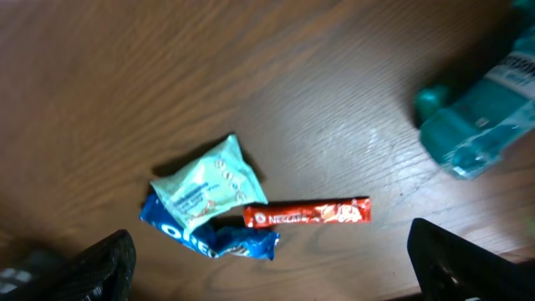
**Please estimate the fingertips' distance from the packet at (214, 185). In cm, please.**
About 22.0 cm straight-line.

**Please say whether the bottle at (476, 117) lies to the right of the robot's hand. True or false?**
True.

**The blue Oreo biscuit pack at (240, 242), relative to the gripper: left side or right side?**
Looks like left.

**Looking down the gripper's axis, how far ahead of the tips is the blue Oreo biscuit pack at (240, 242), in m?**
Around 0.193 m to go.

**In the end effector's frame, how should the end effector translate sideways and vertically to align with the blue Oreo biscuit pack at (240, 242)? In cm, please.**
It's 3.3 cm left and 18.0 cm down in the gripper's frame.

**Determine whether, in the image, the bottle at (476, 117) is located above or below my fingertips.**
In the image, the bottle at (476, 117) is above the fingertips.

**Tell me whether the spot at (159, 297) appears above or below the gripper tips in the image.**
The spot at (159, 297) appears below the gripper tips in the image.

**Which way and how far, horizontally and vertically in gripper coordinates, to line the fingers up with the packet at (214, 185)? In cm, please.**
The sideways and vertical offset from the gripper's axis to the packet at (214, 185) is 5.9 cm left and 9.3 cm down.

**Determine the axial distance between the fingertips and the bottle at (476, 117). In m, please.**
Still 0.125 m.

